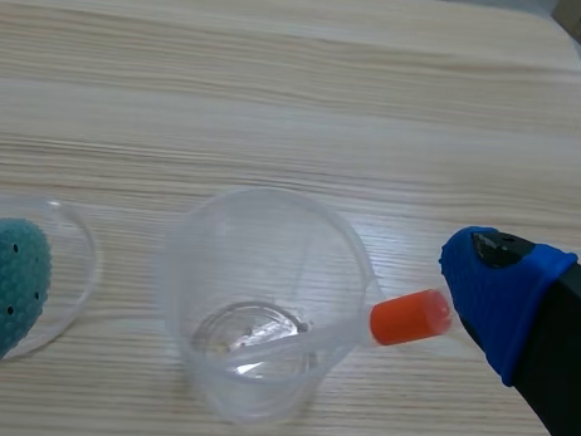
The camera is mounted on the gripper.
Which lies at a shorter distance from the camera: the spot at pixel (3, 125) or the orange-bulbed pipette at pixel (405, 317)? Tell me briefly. The orange-bulbed pipette at pixel (405, 317), it seems.
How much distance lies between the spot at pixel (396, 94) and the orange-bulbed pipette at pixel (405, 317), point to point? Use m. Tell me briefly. 0.266 m or so.
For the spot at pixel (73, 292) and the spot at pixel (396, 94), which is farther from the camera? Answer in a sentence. The spot at pixel (396, 94) is the more distant one.
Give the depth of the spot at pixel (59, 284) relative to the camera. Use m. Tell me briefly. Somewhere near 0.257 m.
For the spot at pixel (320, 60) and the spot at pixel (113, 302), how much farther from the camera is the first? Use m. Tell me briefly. 0.126 m behind.
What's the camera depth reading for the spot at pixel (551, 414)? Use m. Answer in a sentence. The depth is 0.084 m.
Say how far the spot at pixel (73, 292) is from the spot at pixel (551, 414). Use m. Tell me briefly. 0.234 m or so.
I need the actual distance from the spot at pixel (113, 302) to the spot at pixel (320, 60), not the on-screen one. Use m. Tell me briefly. 0.238 m or so.
